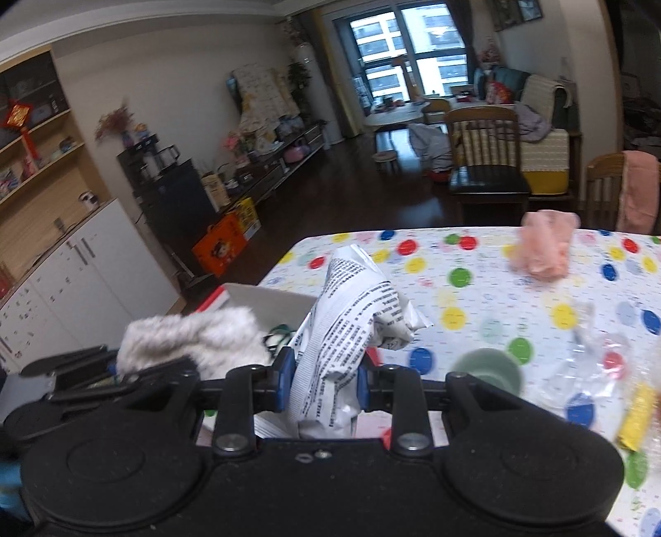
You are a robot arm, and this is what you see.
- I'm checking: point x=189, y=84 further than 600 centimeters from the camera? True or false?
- false
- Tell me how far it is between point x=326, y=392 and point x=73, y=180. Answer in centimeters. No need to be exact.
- roughly 247 centimeters
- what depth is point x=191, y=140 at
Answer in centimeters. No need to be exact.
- roughly 255 centimeters
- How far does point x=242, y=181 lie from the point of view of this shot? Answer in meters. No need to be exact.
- roughly 2.96 meters
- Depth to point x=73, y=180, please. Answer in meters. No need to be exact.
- roughly 1.58 meters
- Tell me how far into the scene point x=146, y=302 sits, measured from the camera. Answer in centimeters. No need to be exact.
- roughly 189 centimeters
